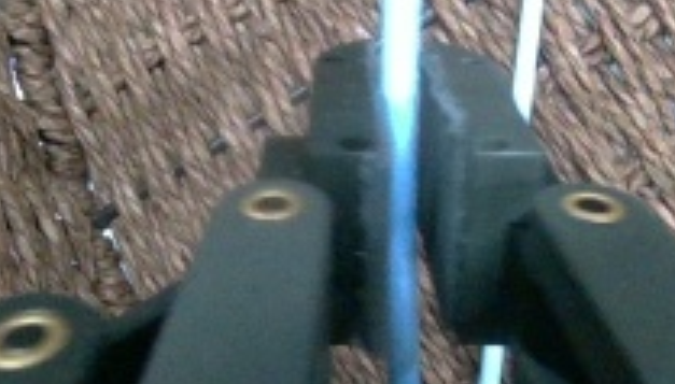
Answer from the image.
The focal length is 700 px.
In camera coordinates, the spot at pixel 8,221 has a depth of 13.7cm.
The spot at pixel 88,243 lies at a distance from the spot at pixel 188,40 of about 5.2cm.
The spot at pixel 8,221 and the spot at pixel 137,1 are 6.1cm apart.
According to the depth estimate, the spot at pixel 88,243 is 15.8cm from the camera.
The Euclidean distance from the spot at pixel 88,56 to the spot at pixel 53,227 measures 4.4cm.
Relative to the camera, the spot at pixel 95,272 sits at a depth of 15.7cm.
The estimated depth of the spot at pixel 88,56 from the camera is 16.5cm.
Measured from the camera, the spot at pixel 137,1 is 16.5cm away.
